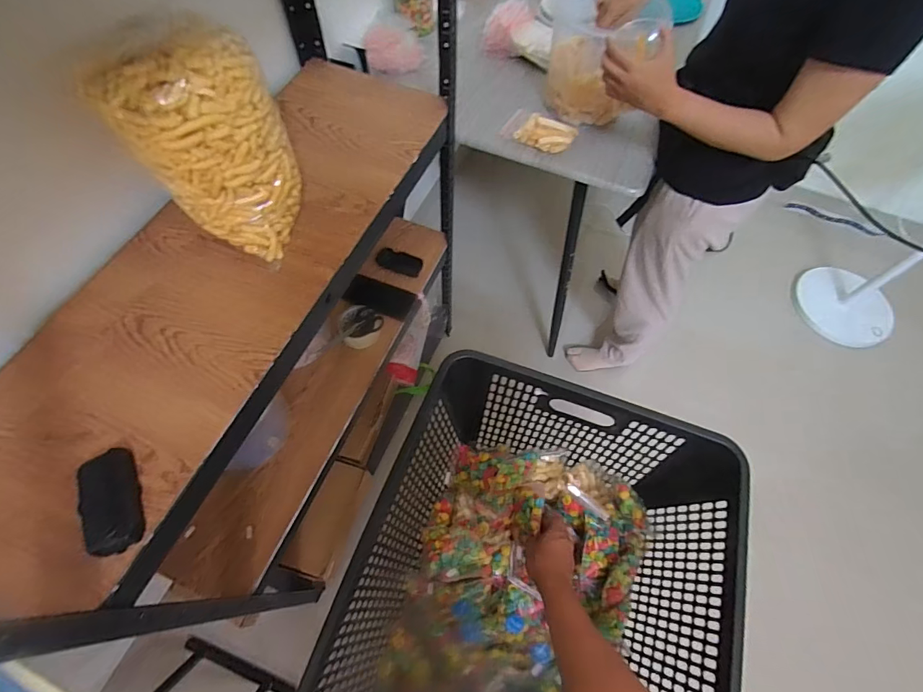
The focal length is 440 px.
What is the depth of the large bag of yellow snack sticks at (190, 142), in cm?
55.3
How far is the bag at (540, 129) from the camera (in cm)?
89.0
